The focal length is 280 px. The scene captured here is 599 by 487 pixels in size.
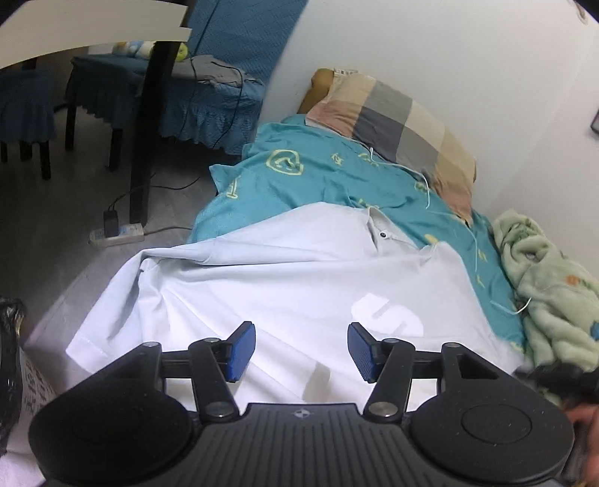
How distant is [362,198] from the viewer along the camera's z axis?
555 millimetres

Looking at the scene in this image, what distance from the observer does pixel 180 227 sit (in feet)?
2.82

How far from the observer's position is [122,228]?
0.72 metres

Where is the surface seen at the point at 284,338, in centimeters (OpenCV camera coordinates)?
(-1.6, 6.8, 23.9)

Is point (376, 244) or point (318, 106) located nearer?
point (376, 244)

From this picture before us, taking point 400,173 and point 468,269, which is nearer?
point 468,269

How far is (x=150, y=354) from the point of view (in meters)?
0.08

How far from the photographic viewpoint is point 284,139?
64.6cm

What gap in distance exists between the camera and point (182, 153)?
1120mm

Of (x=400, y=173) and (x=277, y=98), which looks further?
(x=277, y=98)

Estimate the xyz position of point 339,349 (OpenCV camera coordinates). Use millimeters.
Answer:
(35, 83, 252)

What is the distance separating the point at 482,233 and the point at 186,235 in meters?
1.02

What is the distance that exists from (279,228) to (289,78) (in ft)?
3.58

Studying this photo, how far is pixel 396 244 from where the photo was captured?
461 millimetres

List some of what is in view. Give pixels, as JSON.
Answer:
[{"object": "fluffy pale green blanket", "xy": [550, 289]}]

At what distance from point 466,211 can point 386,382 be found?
1.06m

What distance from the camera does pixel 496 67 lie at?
32.56 inches

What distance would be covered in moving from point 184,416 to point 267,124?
0.76 m
